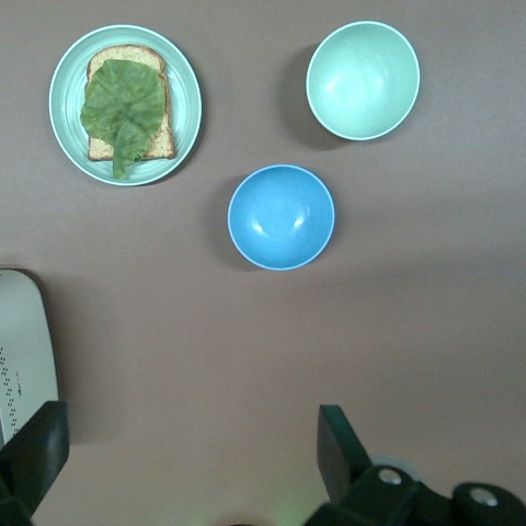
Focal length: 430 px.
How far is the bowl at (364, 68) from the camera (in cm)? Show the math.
Physical span ≈ 13.5 cm
Edge pixels: (306, 80), (419, 80)
Span in the image = 419 - 306 = 113 px
Distance = focal length · physical span / span in the image = 430 · 13.5 / 113 = 51.4 cm
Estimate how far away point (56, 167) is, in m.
0.59
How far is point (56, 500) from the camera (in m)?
0.69
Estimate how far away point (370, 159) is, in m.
0.58
